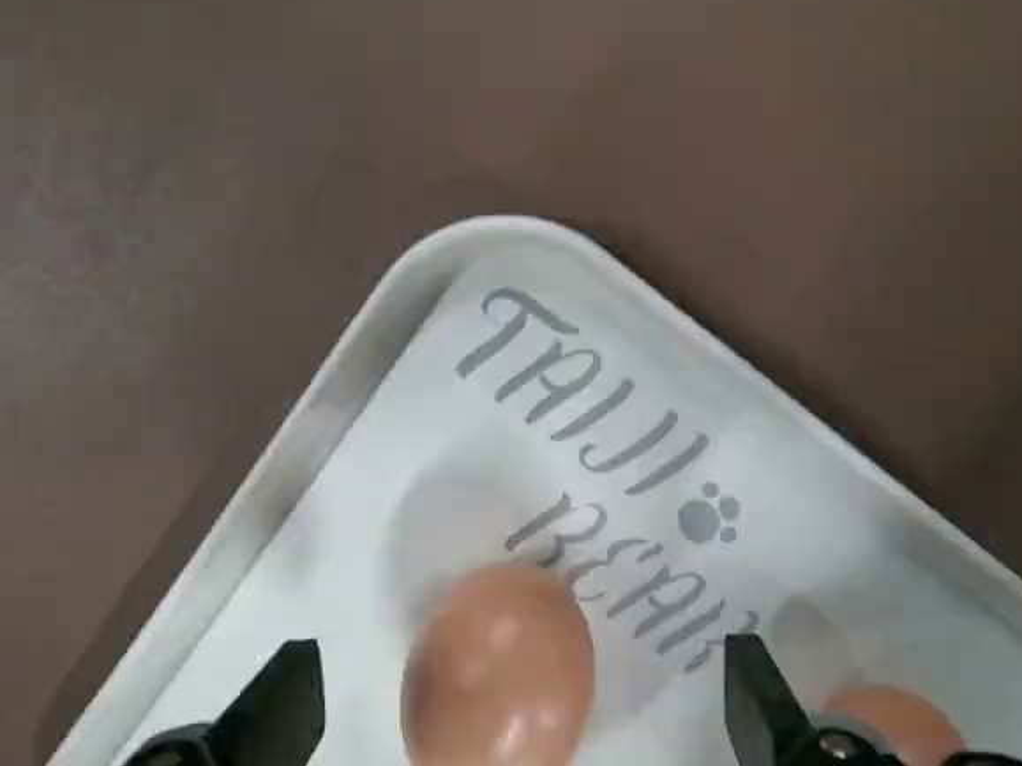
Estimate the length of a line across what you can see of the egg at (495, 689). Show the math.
Actual span ≈ 4.3 cm
Edges: (401, 689), (592, 689)
Apparent span = 592 - 401 = 191 px
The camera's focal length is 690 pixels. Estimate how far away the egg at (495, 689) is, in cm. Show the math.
Depth = focal length * actual span / apparent span = 690 * 4.3 / 191 = 15.5 cm
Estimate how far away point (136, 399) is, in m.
0.166
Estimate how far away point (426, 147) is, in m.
0.157
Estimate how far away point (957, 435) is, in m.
0.172
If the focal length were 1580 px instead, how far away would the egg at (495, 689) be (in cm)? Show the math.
Depth = focal length * actual span / apparent span = 1580 * 4.3 / 191 = 35.6 cm
